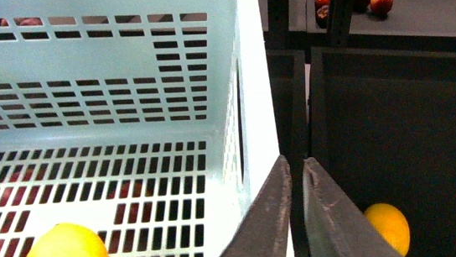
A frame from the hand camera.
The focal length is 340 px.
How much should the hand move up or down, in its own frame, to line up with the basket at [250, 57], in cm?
The gripper should go 2.5 cm down.

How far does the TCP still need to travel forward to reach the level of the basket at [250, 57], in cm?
Something like 13.9 cm.

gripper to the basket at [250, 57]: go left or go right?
Left, I think.

